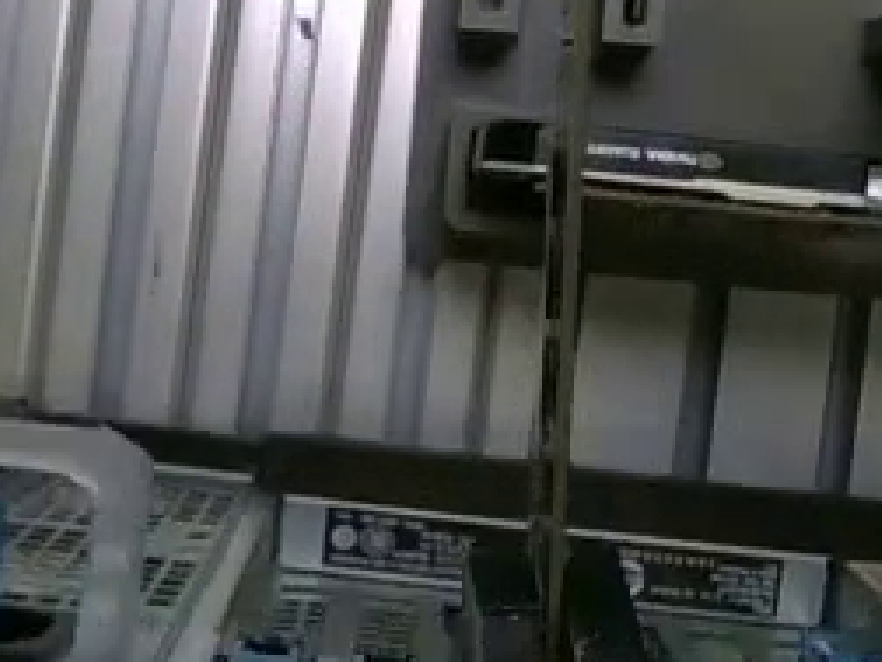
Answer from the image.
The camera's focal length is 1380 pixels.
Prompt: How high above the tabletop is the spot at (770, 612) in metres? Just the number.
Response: 0.016

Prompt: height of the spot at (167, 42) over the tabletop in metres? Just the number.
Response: 0.000

